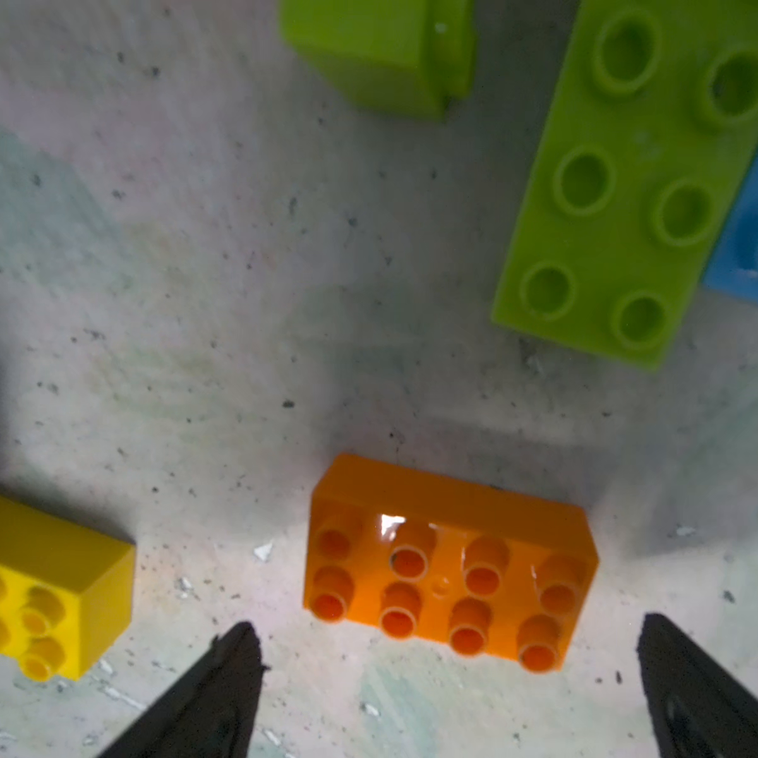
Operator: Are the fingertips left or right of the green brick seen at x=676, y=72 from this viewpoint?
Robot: left
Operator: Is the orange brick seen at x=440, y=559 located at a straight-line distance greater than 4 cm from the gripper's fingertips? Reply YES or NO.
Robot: NO
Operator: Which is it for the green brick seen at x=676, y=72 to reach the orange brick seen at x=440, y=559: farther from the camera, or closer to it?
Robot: farther
